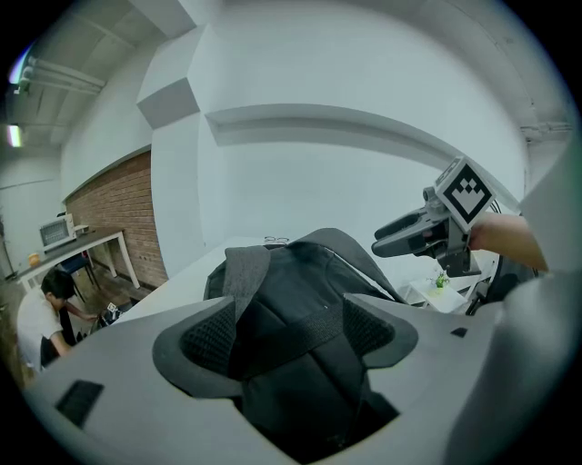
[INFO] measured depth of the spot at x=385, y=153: 69.0 centimeters
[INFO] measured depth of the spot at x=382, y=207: 78.5 centimeters
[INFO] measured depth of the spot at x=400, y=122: 51.3 centimeters
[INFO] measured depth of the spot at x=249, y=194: 82.3 centimeters
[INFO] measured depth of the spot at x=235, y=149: 74.5 centimeters
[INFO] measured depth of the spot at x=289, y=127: 69.2 centimeters
